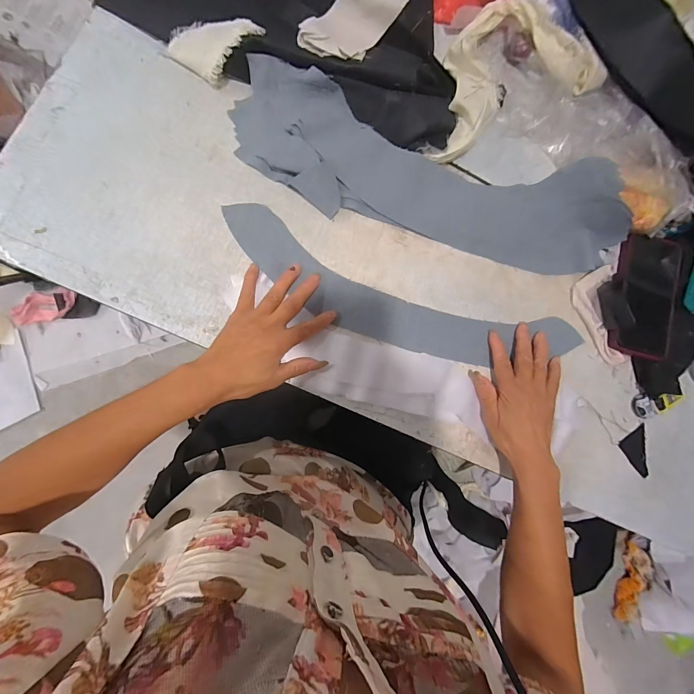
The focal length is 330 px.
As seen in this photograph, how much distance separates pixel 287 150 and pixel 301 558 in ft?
1.313

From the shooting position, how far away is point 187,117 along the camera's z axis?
1.235 ft

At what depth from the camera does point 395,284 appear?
1.320 feet

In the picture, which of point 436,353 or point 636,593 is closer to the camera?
point 436,353

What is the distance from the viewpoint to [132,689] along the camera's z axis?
135 mm

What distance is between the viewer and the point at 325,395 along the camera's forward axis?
37.8 centimetres

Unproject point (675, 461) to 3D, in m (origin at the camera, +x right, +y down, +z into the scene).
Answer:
(0.452, 0.157, 0.452)

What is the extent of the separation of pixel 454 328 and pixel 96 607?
39.5cm

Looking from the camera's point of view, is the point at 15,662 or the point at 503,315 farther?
the point at 503,315

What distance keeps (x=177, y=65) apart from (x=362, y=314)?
1.148ft

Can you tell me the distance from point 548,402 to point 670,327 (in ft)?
0.725

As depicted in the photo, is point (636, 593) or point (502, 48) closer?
point (502, 48)

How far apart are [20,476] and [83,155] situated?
0.324m

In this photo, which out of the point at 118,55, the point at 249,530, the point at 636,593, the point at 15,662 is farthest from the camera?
the point at 636,593

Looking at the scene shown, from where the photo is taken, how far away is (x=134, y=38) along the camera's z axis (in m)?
0.368

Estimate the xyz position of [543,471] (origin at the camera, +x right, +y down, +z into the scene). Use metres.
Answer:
(0.213, 0.135, 0.357)

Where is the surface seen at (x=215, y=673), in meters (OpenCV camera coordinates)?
(-0.058, 0.146, 0.147)

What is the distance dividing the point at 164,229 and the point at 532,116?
48.0 centimetres

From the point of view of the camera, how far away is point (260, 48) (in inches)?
14.14

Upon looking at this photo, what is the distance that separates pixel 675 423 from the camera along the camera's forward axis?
457 millimetres

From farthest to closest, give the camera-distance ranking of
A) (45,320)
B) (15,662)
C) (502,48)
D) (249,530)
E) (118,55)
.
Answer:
1. (45,320)
2. (502,48)
3. (118,55)
4. (249,530)
5. (15,662)

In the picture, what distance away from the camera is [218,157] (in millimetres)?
378

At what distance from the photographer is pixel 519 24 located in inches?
16.56
